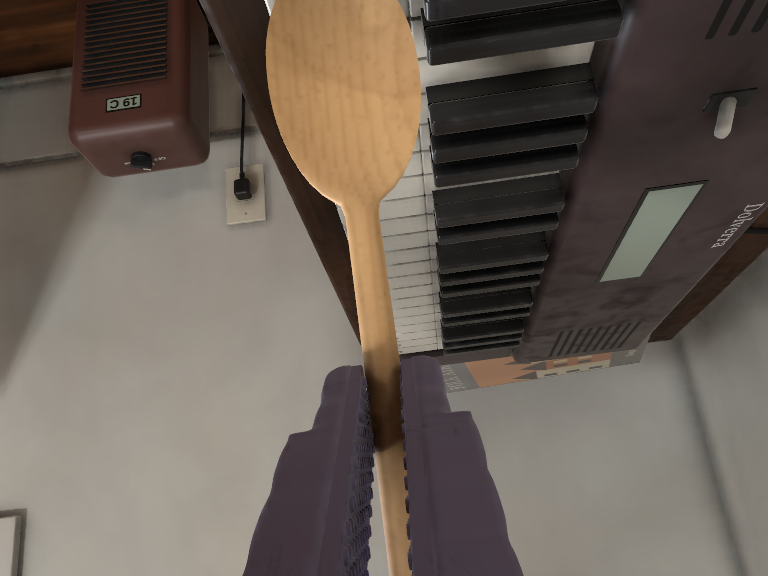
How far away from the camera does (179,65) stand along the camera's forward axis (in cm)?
104.3

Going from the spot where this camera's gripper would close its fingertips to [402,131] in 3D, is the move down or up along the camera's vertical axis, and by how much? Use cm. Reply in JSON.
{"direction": "up", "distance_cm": 8.3}

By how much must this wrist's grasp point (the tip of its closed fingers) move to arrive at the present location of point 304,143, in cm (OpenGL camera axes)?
(-2.6, 7.9, -0.9)

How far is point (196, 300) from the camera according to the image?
1.14m

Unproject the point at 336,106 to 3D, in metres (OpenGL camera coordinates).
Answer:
(-0.015, 0.058, -0.220)

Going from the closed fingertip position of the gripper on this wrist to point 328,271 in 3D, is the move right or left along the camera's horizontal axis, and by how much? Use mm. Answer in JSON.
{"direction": "left", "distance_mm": 49}

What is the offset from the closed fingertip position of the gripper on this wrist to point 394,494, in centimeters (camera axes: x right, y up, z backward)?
(0.2, -2.5, 1.2)

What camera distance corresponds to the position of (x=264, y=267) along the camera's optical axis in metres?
1.15

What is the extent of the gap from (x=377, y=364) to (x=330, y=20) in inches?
4.48

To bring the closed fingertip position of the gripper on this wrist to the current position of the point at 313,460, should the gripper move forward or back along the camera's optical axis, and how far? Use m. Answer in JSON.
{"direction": "back", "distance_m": 0.063}

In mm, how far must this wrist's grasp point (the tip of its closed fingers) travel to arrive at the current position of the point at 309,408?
876

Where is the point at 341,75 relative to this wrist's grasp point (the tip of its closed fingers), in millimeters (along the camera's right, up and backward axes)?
(-15, 102, -17)

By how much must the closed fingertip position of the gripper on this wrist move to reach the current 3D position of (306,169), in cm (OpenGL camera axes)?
(-2.5, 7.0, -0.7)

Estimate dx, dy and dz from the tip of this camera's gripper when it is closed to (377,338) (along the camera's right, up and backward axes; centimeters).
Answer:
(-0.3, 1.8, 0.5)

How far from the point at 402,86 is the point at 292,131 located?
1.50 inches

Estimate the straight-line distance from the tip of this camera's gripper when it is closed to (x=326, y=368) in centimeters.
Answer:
88.5

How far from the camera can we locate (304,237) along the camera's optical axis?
45.89 inches

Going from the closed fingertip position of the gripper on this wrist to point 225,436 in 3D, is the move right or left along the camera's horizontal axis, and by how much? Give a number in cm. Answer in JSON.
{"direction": "left", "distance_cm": 24.6}

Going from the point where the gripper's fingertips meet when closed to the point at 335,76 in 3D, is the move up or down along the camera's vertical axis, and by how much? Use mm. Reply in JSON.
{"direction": "up", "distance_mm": 102}

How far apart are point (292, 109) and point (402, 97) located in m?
0.04
